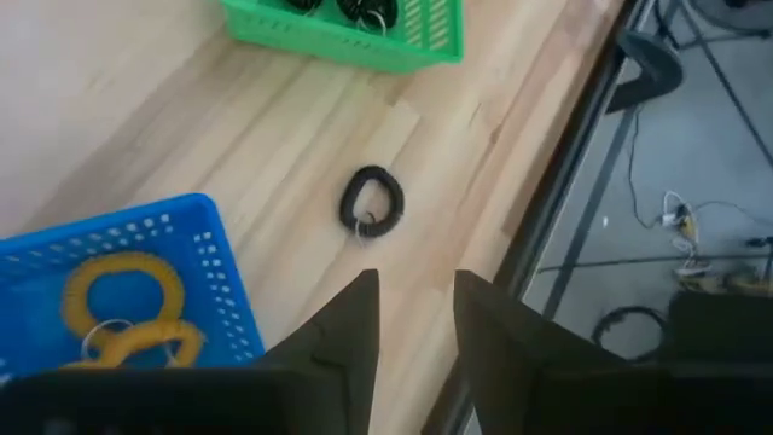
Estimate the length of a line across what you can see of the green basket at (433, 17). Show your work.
Physical size ~ 14.4 cm
Opposite edges: (233, 36), (463, 36)
Apparent size = 463 - 233 = 230 px
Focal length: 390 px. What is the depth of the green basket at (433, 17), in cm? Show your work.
Depth = focal length * physical size / apparent size = 390 * 14.4 / 230 = 24.4 cm
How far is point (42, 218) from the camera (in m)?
0.195
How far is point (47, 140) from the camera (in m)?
0.196
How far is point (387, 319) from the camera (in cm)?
28.4
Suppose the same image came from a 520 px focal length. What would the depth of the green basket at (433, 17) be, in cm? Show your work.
Depth = focal length * physical size / apparent size = 520 * 14.4 / 230 = 32.6 cm
